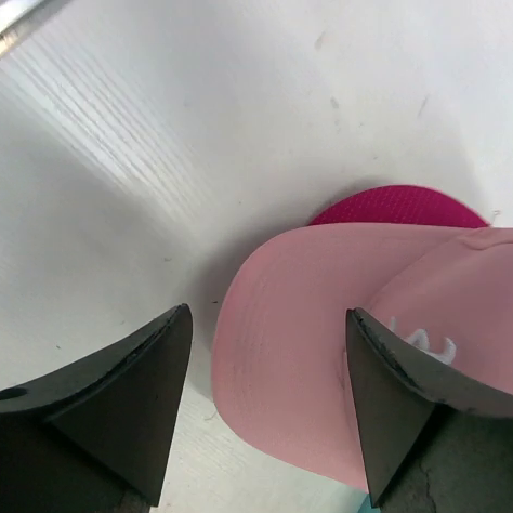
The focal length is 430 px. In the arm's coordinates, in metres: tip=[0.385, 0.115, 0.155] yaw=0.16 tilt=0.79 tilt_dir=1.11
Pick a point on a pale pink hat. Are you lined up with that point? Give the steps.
Pale pink hat: pixel (276, 336)
Going straight down, the gripper lands at: (165, 238)
Gap right in the image ~ 0.036 m
Gap up in the image ~ -0.041 m
Image right, in the arm's axes = (cos(yaw), sin(yaw)) = (cos(0.16), sin(0.16)) = (0.987, 0.159)
Image up, in the arm's axes = (-sin(yaw), cos(yaw)) = (-0.159, 0.987)
Move = gap right * image right + gap up * image up = 0.036 * (0.987, 0.159) + (-0.041) * (-0.159, 0.987) = (0.042, -0.035) m
Target = tip + move = (0.385, 0.115) + (0.042, -0.035) = (0.427, 0.080) m
Length of the move = sqrt(0.042**2 + (-0.035)**2) = 0.055 m
Lined up (within 0.02 m)? 0.055 >= 0.02, so no
